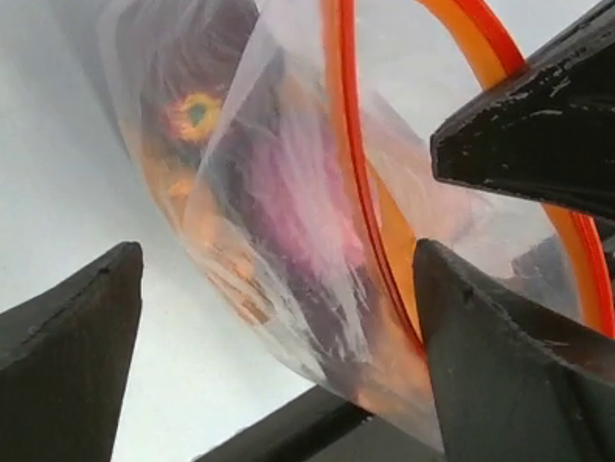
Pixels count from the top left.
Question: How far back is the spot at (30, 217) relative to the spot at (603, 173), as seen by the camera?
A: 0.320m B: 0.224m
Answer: B

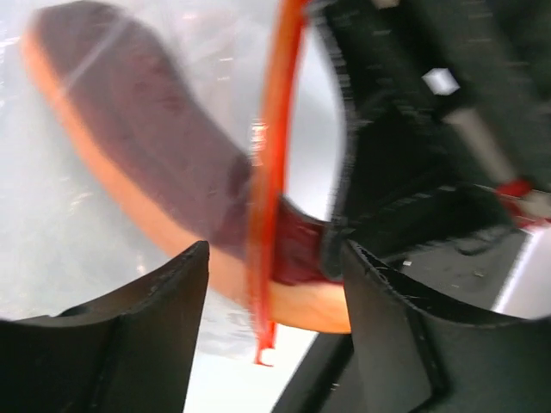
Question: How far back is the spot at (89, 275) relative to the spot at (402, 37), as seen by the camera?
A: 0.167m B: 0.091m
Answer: A

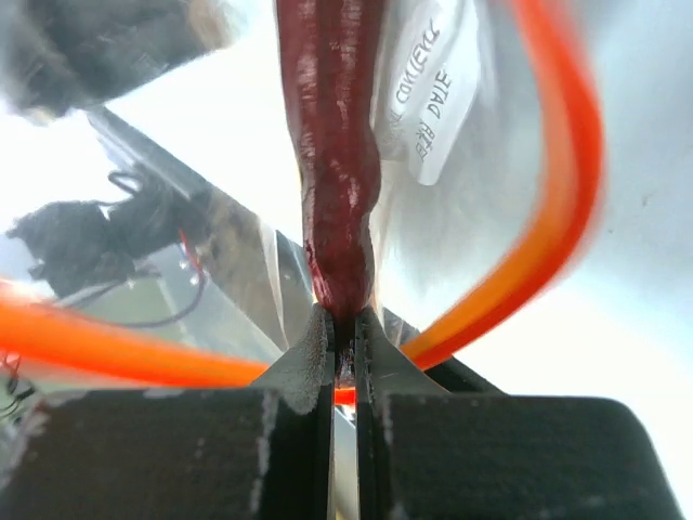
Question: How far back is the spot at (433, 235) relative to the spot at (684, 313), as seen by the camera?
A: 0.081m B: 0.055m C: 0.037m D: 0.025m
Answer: A

